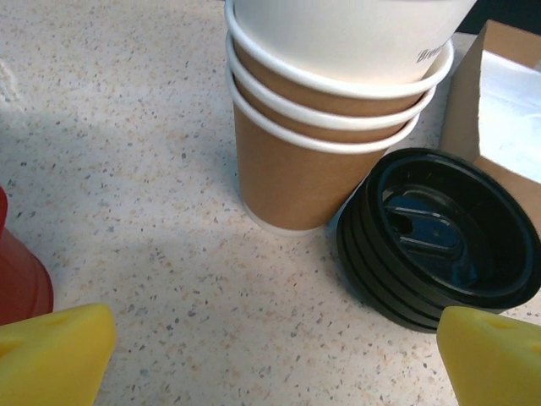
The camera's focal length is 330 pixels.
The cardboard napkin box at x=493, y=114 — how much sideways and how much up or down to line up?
17.3 cm to the right and 1.7 cm up should do it.

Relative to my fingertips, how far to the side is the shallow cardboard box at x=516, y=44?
22.4 cm to the right to line up with the shallow cardboard box at x=516, y=44.

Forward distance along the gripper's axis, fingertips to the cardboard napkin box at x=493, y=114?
It's 20.0 cm.

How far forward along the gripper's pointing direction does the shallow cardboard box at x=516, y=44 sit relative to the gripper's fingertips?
27.6 cm or so.

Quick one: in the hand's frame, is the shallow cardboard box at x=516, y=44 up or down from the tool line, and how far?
Moving 6.6 cm up aligns it.

